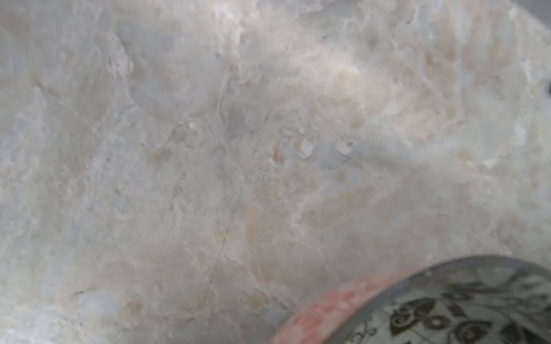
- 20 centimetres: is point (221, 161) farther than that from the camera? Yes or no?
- no
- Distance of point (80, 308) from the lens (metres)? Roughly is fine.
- about 0.10 metres
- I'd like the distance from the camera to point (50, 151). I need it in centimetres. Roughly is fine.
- about 10 centimetres
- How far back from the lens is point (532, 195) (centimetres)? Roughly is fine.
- about 16 centimetres
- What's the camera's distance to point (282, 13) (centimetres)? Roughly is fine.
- about 14 centimetres
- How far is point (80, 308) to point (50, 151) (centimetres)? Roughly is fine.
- about 5 centimetres
